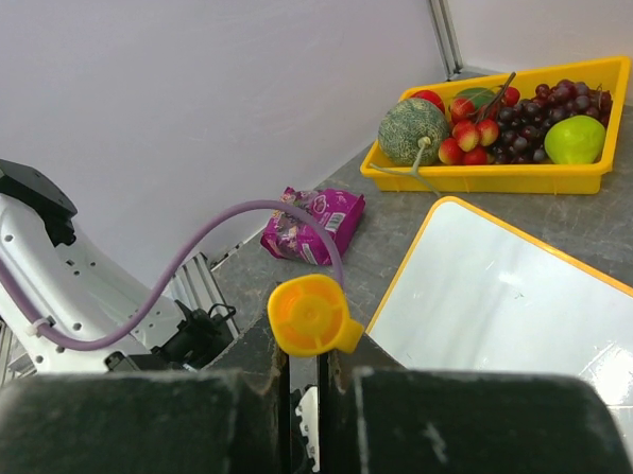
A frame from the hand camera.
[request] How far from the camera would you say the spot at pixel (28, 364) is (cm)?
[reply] ~94.8cm.
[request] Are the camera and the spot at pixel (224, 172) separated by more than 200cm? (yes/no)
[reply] No.
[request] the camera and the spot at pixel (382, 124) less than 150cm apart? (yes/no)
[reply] Yes.
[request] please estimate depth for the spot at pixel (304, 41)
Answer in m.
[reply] ~0.804m.
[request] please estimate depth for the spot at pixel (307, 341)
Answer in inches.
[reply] ~3.6in.
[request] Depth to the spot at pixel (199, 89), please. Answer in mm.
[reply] ~757mm.
